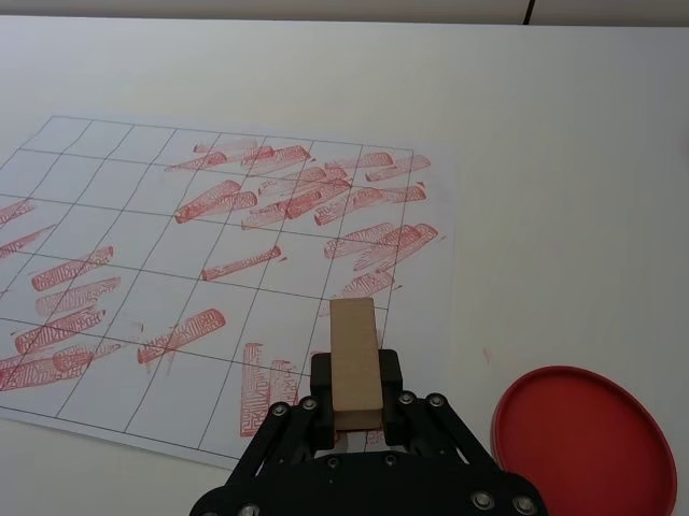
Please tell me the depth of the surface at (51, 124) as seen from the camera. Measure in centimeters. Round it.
29

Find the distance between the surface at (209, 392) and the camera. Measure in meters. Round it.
0.19

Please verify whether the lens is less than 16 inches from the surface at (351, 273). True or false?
True.

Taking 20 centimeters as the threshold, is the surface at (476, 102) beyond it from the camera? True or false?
True.

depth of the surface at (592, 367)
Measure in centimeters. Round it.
19

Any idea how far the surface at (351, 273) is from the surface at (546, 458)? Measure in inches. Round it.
5

